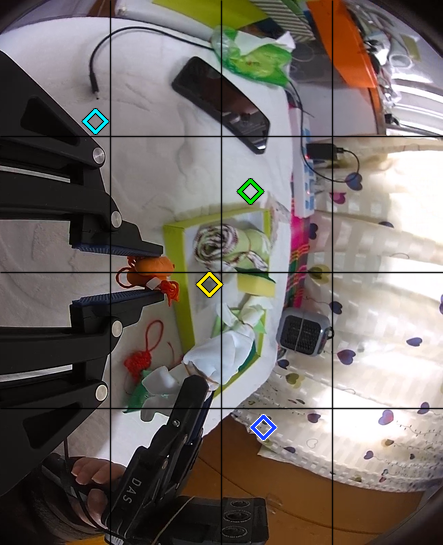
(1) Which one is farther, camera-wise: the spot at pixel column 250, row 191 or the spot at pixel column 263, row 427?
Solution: Farther: the spot at pixel column 263, row 427
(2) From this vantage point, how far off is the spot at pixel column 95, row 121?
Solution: 4.9 inches from the camera.
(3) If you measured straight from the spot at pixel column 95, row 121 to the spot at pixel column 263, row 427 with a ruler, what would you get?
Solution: Just about 44.8 inches.
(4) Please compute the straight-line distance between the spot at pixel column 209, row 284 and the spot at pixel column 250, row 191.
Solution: I'd say 5.8 inches.
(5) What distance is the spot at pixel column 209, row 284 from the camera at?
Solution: That's 10.0 inches.
